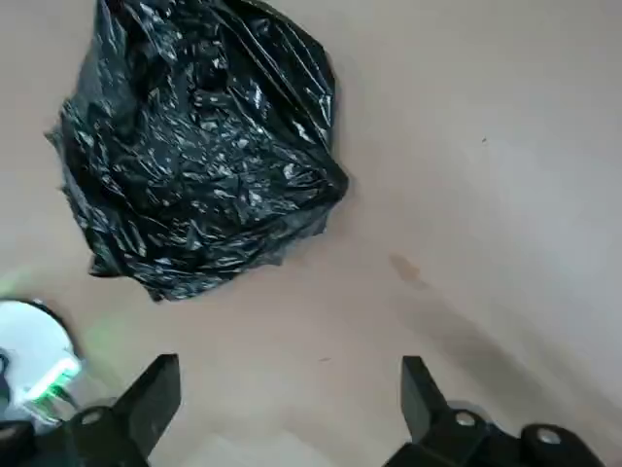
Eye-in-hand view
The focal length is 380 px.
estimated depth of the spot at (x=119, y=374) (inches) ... 26
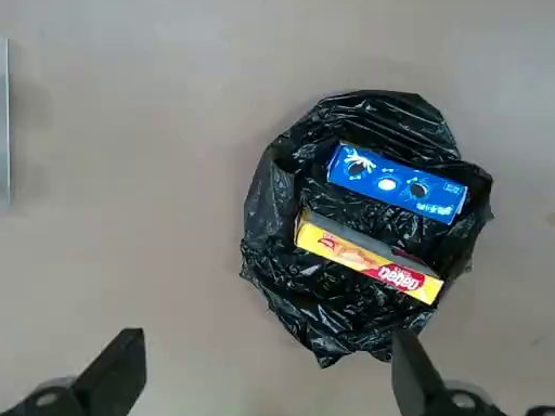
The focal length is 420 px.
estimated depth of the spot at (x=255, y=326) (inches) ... 26
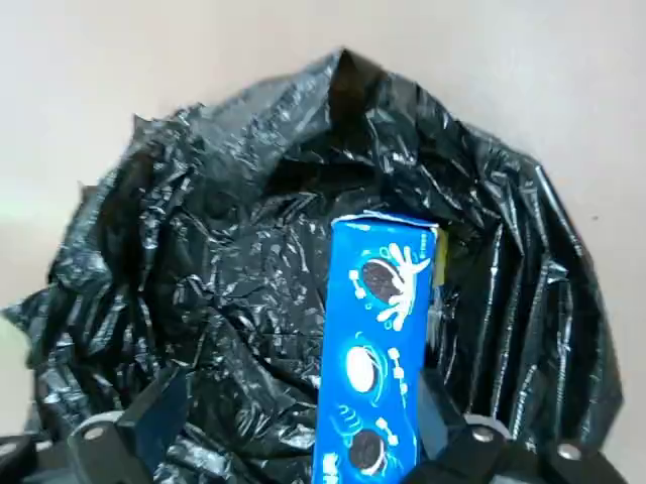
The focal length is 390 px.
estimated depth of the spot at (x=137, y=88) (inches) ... 13
